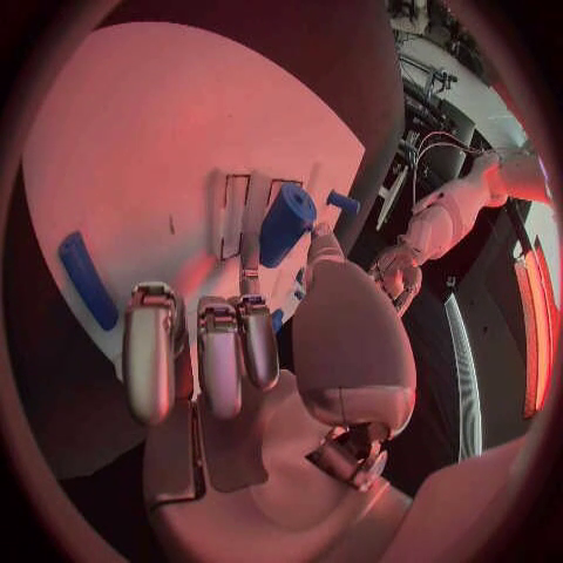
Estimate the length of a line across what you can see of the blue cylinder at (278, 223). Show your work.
Physical size ~ 3.2 cm
Opposite edges: (265, 217), (303, 235)
Size in the image = sqrt((303 - 265)**2 + (235 - 217)**2) = 42 px
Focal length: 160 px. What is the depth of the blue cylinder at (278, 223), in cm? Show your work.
Depth = focal length * physical size / size in the image = 160 * 3.2 / 42 = 12.2 cm
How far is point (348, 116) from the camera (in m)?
0.150
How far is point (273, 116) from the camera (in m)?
0.094
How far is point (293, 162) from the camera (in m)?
0.135
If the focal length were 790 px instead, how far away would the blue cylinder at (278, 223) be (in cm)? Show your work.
Depth = focal length * physical size / size in the image = 790 * 3.2 / 42 = 60.2 cm
